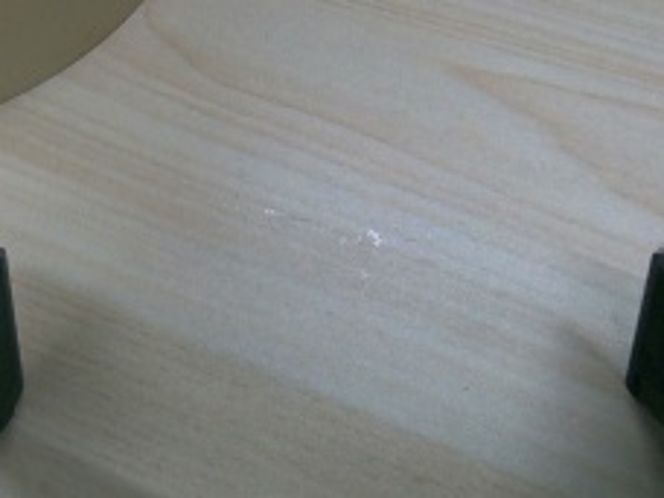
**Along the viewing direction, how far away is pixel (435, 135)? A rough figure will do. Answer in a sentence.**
From where the picture was taken, pixel (435, 135) is about 120 mm away.

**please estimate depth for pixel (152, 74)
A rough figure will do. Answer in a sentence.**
The depth of pixel (152, 74) is 121 mm.

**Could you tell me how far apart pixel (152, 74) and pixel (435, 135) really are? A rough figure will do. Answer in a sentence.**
The direct distance between pixel (152, 74) and pixel (435, 135) works out to 56 mm.

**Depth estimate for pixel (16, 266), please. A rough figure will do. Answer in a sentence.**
Pixel (16, 266) is at a depth of 102 mm.

